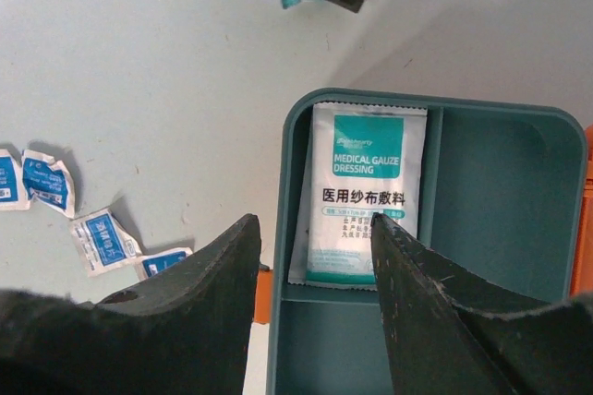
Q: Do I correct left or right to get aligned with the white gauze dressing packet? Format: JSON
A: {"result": "right"}
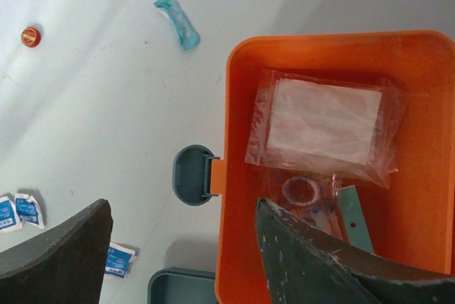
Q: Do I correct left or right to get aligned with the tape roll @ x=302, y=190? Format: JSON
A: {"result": "right"}
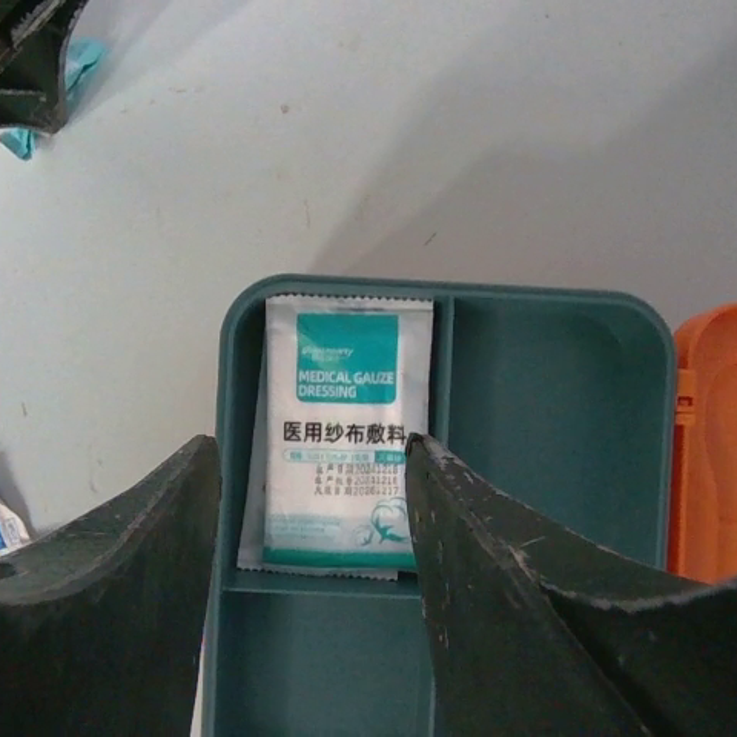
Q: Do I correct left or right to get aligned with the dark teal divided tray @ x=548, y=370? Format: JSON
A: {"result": "right"}
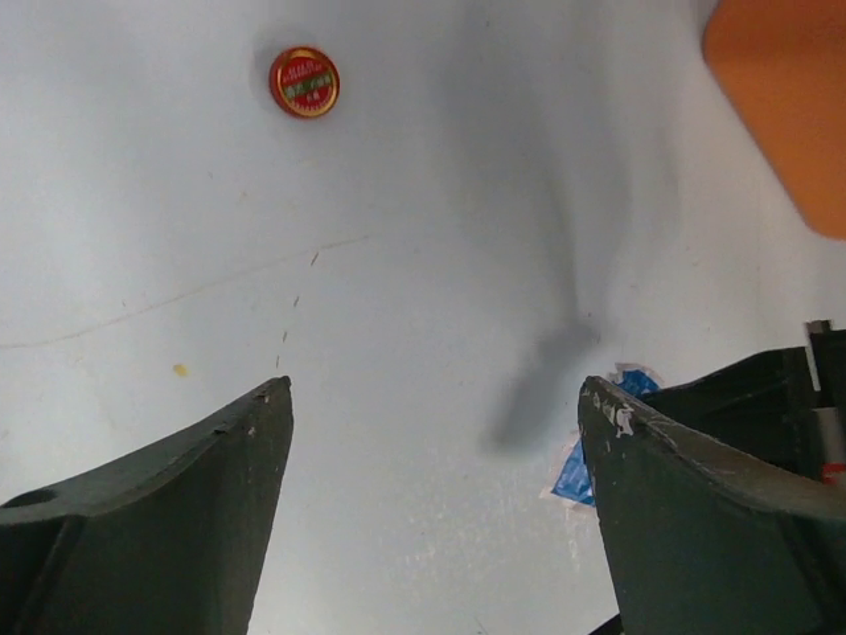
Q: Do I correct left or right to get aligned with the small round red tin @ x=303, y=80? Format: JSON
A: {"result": "left"}
